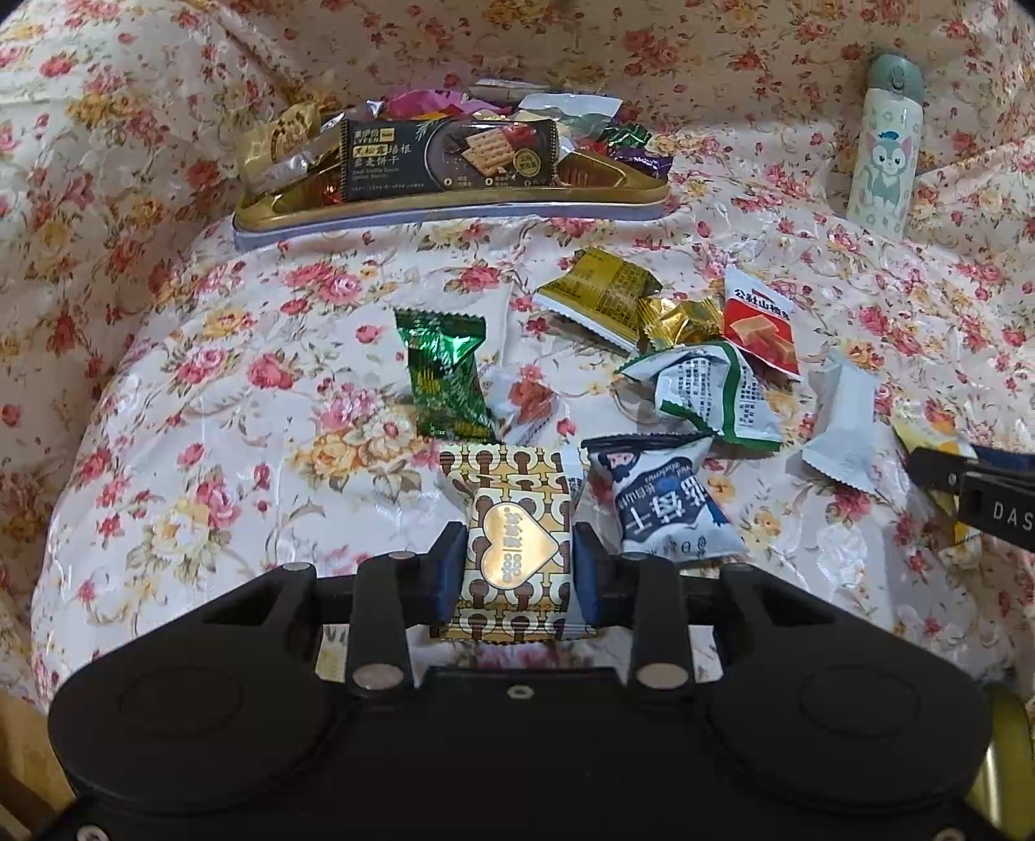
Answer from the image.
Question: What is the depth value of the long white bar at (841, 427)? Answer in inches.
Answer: 7.2 in

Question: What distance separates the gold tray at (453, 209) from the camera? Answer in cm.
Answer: 27.2 cm

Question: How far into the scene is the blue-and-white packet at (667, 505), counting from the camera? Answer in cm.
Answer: 15.5 cm

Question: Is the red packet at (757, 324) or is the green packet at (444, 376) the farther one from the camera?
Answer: The red packet

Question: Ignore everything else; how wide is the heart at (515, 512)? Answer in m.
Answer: 0.023 m

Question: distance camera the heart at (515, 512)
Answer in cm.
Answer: 14.7 cm

